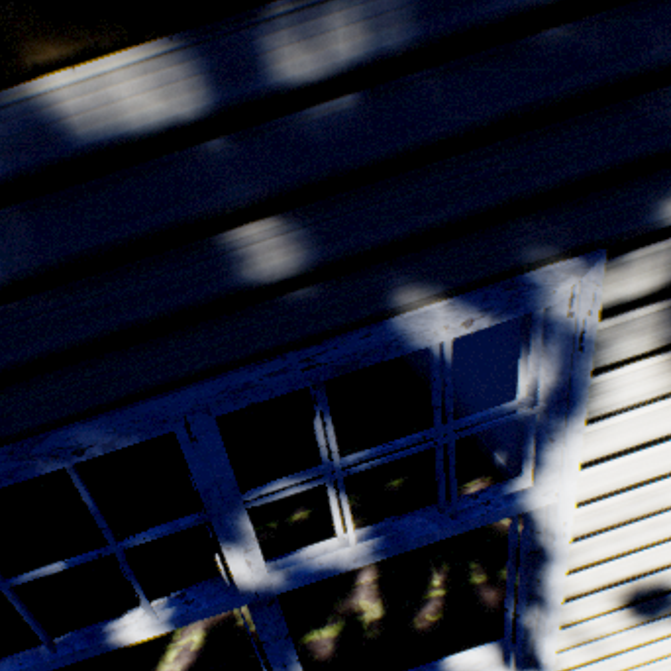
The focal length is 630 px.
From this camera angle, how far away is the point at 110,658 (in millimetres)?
3822

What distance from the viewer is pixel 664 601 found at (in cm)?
246

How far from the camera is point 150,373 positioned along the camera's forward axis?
1301 millimetres

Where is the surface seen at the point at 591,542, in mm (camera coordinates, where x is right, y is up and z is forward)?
(815, -684, 2123)

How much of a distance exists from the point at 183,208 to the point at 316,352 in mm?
427

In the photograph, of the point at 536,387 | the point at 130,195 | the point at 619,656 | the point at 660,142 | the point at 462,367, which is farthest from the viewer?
the point at 462,367

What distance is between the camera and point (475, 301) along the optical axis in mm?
1482

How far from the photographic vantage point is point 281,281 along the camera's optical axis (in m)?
1.31

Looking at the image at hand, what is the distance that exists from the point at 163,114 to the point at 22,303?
431 millimetres

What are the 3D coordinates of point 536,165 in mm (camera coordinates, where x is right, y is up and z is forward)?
(381, 322, 1390)

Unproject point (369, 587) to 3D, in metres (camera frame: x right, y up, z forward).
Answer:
(0.22, -1.70, 4.10)

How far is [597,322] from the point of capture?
5.36ft

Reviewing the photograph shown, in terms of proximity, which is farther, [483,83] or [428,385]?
[428,385]

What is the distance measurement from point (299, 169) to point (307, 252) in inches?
6.3

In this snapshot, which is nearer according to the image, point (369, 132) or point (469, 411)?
point (369, 132)

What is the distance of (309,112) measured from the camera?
118 cm

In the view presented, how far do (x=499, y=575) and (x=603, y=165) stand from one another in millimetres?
3286

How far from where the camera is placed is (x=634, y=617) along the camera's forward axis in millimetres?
2462

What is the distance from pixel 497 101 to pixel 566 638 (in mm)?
2003

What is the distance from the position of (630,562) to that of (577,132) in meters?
1.55

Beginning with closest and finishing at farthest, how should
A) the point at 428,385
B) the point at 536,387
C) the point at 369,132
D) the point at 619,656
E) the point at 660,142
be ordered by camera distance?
1. the point at 369,132
2. the point at 660,142
3. the point at 536,387
4. the point at 619,656
5. the point at 428,385

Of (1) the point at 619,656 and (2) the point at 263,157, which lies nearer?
(2) the point at 263,157

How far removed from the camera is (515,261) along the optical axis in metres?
1.48
